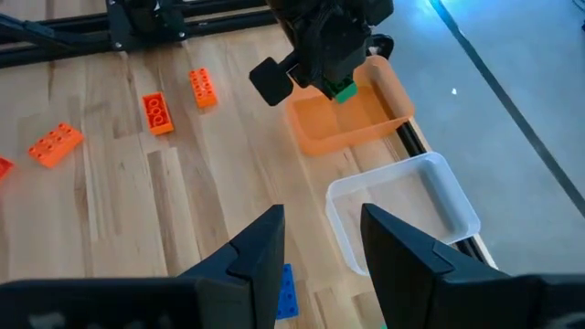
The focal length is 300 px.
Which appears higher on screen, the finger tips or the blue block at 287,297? The finger tips.
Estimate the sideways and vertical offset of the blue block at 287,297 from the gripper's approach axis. 2.5 centimetres to the left, 23.2 centimetres down.
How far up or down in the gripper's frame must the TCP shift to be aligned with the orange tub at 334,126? 6.1 centimetres down.
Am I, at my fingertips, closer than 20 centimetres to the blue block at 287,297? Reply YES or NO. NO.
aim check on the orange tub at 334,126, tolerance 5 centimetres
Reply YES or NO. NO.
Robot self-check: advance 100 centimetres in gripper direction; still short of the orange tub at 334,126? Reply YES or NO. NO.
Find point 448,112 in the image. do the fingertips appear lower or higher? Lower.
